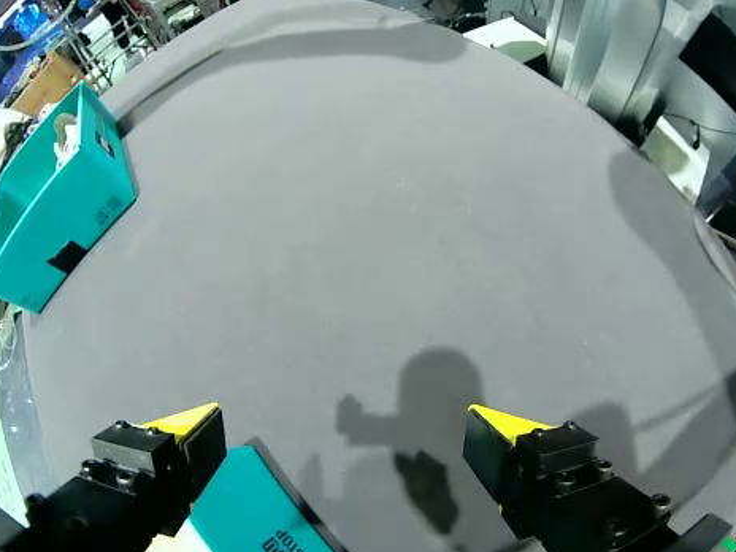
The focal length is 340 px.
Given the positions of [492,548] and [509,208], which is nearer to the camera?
[492,548]

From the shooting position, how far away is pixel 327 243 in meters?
0.34

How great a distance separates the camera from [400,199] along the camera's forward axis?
13.97 inches

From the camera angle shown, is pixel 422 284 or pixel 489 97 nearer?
pixel 422 284

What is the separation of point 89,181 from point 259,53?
1.311 feet

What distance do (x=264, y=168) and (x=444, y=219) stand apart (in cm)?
23.2

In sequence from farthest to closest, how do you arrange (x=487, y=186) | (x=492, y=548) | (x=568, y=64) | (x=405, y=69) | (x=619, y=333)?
(x=568, y=64)
(x=405, y=69)
(x=487, y=186)
(x=619, y=333)
(x=492, y=548)

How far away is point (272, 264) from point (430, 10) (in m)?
2.27

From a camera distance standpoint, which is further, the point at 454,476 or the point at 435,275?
the point at 435,275

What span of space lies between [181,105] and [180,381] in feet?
1.63

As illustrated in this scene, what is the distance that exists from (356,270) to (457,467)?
20.9 cm

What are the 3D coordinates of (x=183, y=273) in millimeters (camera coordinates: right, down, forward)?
(-219, -5, 357)

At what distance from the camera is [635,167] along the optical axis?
33.6 cm

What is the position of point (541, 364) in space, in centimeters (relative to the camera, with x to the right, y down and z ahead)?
(16.1, 7.9, 27.3)

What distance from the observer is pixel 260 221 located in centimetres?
36.8

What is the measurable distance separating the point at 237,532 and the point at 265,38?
2.570ft

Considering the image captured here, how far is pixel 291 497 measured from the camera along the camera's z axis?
25.4 cm

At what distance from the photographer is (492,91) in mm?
408

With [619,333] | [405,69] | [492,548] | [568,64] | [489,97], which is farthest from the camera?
[568,64]

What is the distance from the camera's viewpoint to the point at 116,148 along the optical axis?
1.459ft

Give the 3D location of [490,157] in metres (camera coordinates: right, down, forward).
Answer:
(0.145, -0.141, 0.362)

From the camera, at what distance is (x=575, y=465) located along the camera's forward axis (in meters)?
0.06

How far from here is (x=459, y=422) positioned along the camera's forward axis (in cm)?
26.5
